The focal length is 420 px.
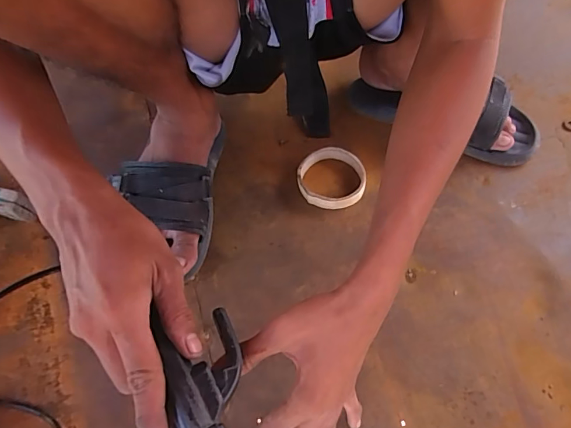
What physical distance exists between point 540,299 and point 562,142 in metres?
0.246

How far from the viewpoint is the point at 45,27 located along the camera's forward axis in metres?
0.251

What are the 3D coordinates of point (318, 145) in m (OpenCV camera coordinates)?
(0.048, -0.098, 0.581)

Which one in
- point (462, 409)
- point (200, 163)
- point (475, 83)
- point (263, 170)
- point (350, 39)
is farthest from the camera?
point (263, 170)

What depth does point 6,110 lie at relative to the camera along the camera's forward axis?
12.71 inches

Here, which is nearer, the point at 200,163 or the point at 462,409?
the point at 462,409

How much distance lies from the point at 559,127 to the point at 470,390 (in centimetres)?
39.7

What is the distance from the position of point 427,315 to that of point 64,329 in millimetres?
388

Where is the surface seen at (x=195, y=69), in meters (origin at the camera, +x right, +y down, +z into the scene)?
(-0.093, -0.152, 0.442)

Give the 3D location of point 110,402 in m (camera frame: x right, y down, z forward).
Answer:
(-0.168, 0.182, 0.432)

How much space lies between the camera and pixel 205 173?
49.4 centimetres

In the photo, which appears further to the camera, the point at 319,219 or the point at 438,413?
the point at 319,219

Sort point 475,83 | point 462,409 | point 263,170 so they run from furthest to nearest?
point 263,170, point 462,409, point 475,83

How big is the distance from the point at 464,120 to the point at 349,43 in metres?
0.195

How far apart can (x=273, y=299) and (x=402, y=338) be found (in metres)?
0.143

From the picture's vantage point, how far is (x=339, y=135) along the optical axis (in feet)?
1.926

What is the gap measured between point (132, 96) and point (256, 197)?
0.873 feet

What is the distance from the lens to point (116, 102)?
24.95 inches

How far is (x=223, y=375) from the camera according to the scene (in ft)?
0.965

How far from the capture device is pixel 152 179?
0.476 metres

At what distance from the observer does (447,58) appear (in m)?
0.317

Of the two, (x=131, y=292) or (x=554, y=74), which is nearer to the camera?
(x=131, y=292)

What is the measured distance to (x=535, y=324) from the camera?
1.385 feet
